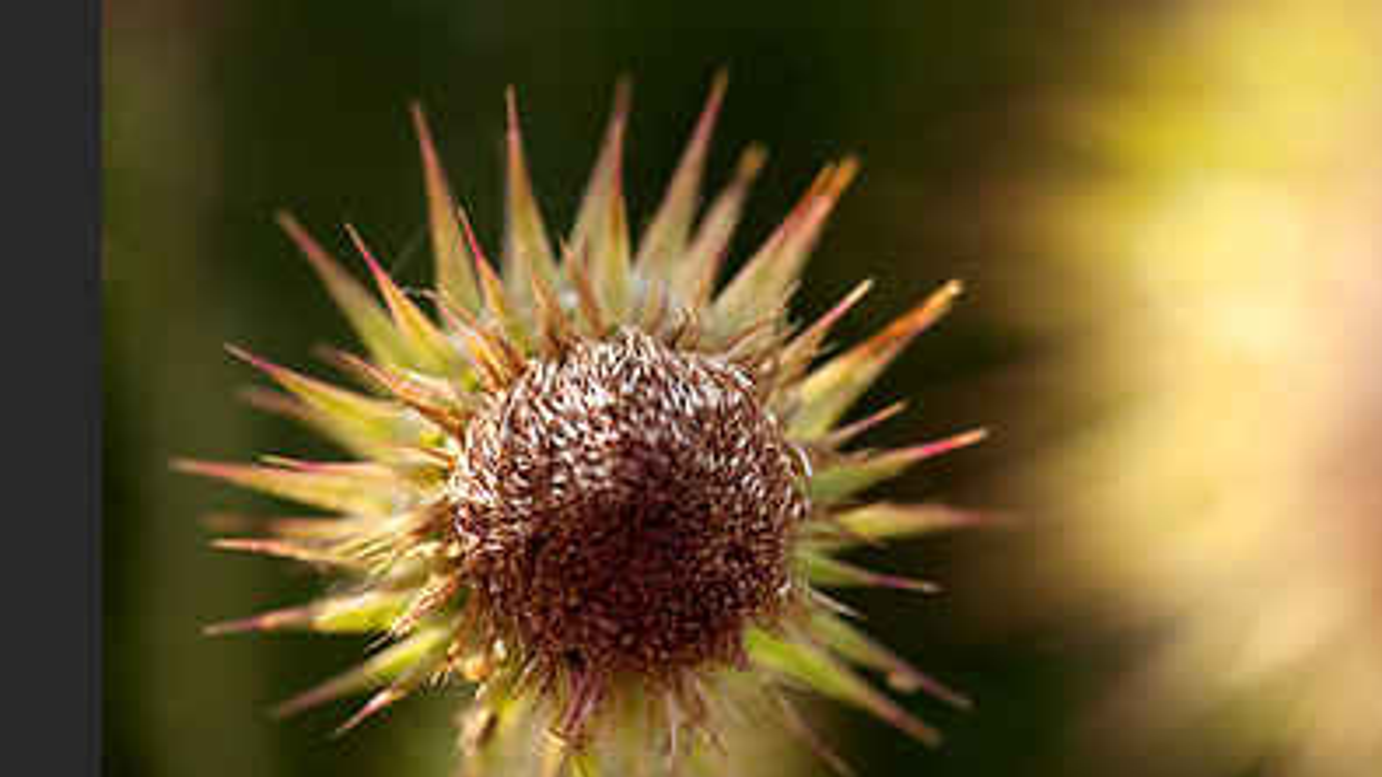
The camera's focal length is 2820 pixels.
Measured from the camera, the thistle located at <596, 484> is 4.7 inches away.
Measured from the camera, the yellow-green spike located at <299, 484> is 5.1 inches away.
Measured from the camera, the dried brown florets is 4.7 inches away.
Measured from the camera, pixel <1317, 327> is 6.7 inches away.
